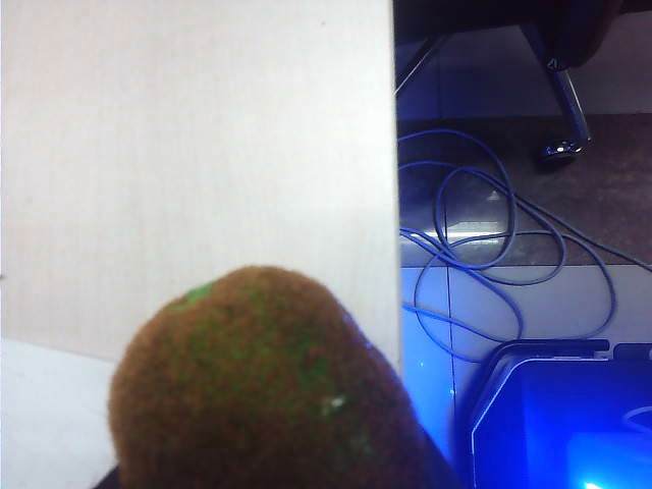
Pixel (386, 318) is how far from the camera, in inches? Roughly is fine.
I'd estimate 6 inches.
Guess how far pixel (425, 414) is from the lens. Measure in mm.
Depth: 847 millimetres.
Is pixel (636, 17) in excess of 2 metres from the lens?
nope
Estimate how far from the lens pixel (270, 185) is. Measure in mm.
Roughly 154 millimetres.
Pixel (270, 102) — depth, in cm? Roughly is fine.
Around 16 centimetres.
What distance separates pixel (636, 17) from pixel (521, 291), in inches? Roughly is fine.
approx 24 inches
